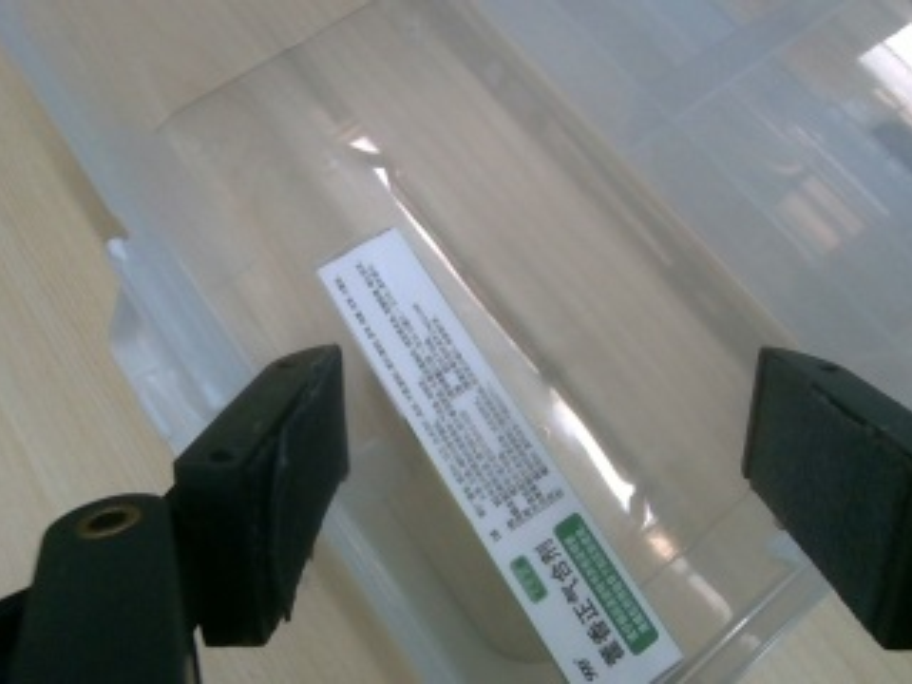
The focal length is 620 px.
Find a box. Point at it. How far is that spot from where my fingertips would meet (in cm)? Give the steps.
Where the fingertips would meet: at (537, 389), depth: about 11.2 cm
Box: at (500, 460), depth: about 16.3 cm
Ahead = object depth - fingertip depth = 16.3 - 11.2 = 5.1 cm
Right of the fingertips: about -0.6 cm
Down from the fingertips: about 2.2 cm
Distance = sqrt(ahead^2 + right^2 + down^2) = sqrt(5.1^2 + (-0.6)^2 + 2.2^2) = 5.6 cm
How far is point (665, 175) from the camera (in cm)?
29.9
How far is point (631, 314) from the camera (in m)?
0.278
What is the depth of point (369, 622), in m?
0.239
